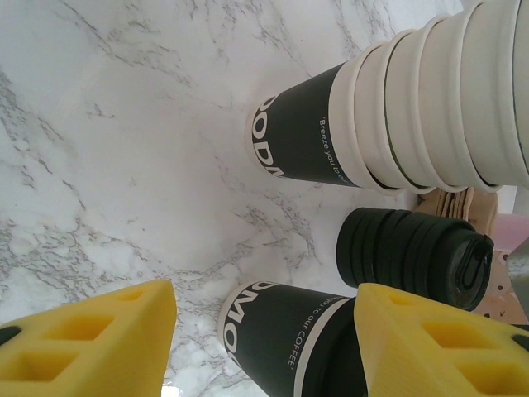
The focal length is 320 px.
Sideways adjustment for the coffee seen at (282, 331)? right 9 mm
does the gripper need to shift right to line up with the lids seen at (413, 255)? yes
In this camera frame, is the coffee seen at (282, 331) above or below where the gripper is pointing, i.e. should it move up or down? down
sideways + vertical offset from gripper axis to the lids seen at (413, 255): right 122 mm and down 103 mm
